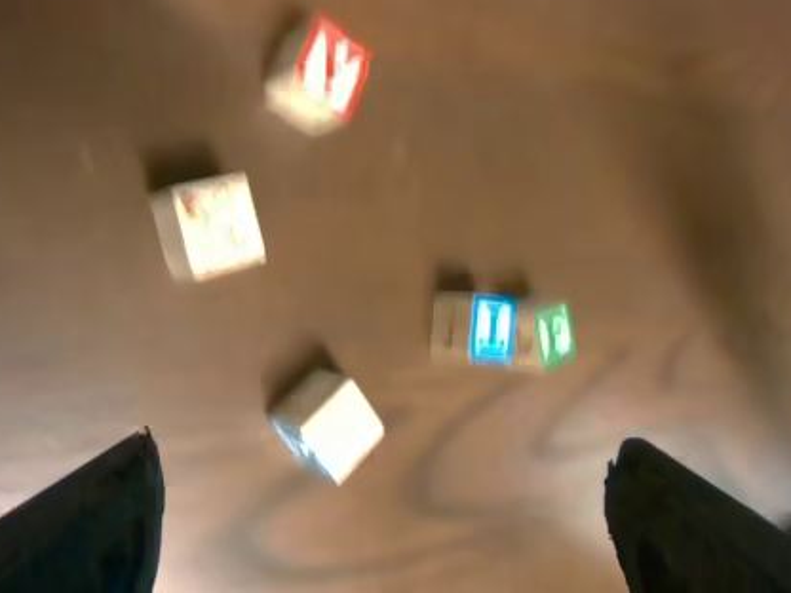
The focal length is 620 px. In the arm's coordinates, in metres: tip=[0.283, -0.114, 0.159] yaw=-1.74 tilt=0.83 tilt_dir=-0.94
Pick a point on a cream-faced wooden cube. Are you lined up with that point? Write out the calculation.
Cream-faced wooden cube: pixel (212, 238)
Where the gripper would land if lowered straight down: (110, 374)
Gap right in the image ≈ 0.025 m
Gap up in the image ≈ 0.050 m
Image right, in the arm's axes = (cos(yaw), sin(yaw)) = (cos(-1.74), sin(-1.74)) = (-0.168, -0.986)
Image up, in the arm's axes = (-sin(yaw), cos(yaw)) = (0.986, -0.168)
Move = gap right × image right + gap up × image up = 0.025 × (-0.168, -0.986) + 0.050 × (0.986, -0.168) = (0.045, -0.033) m
Goal = tip + move = (0.283, -0.114) + (0.045, -0.033) = (0.328, -0.147) m
Distance to move = √(0.045² + (-0.033)²) = 0.056 m
Lined up (within 0.02 m)? 0.056 ≥ 0.02, so no
